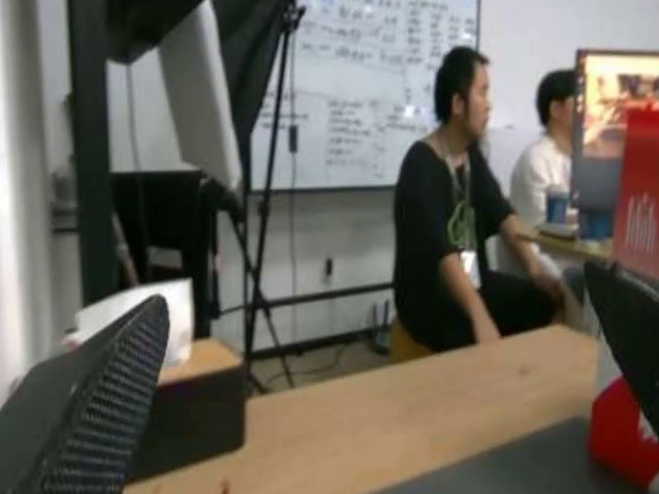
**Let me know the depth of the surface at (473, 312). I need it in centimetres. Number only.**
175.2

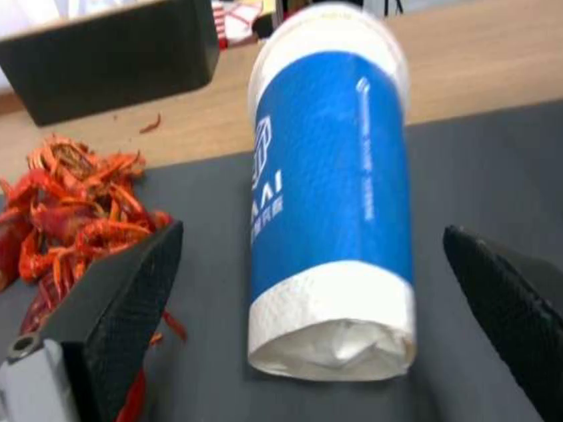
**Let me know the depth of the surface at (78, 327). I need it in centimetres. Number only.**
7.3

